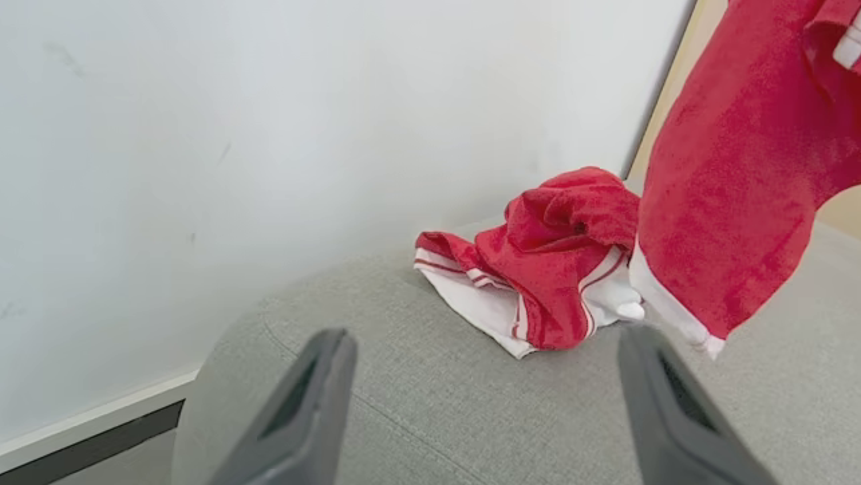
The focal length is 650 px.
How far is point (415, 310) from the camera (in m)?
0.485
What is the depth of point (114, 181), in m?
0.586
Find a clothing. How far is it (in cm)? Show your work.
Location: (533, 280)
Endpoints: (512, 200), (573, 345)
Size in the image = sqrt((573 - 512)^2 + (345 - 200)^2) = 157 px
Actual size: about 12.1 cm
Distance from the camera = focal length * actual size / size in the image = 650 * 12.1 / 157 = 50.1 cm
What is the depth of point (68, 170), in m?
0.547
